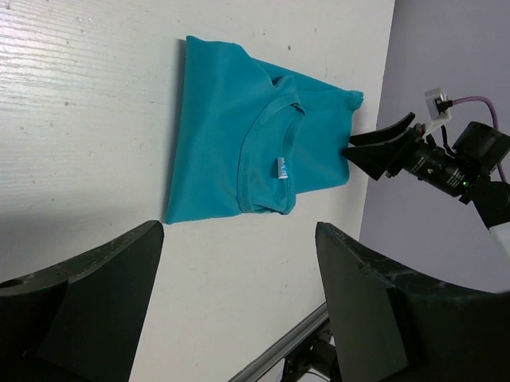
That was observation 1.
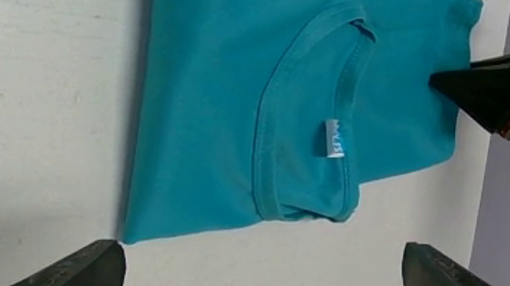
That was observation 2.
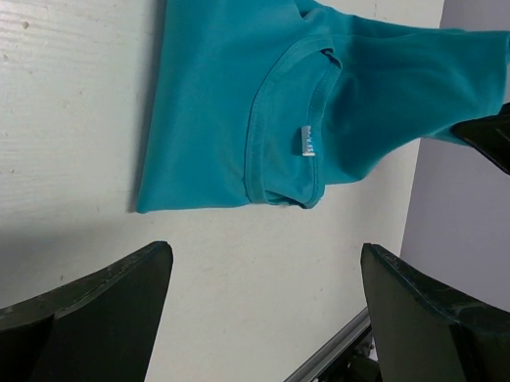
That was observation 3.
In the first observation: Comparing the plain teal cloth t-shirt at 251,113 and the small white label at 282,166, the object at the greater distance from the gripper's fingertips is the small white label.
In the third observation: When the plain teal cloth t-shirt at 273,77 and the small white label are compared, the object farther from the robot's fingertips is the small white label.
